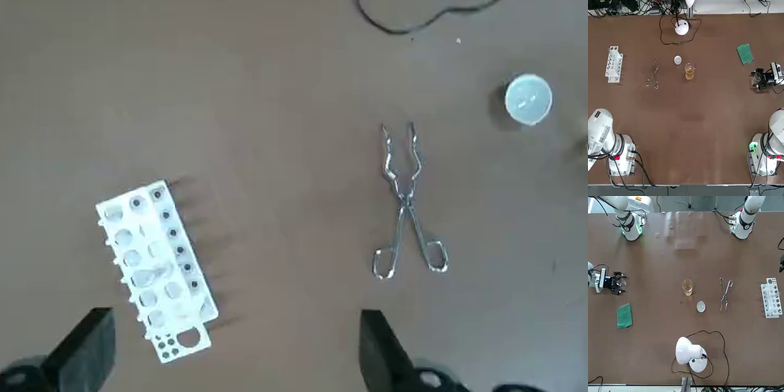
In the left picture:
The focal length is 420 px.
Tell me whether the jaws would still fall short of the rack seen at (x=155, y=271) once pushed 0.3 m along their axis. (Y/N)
Y

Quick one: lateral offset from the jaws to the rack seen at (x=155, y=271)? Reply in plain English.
The horizontal offset in the image from the tool tip to the rack seen at (x=155, y=271) is 0.133 m left.

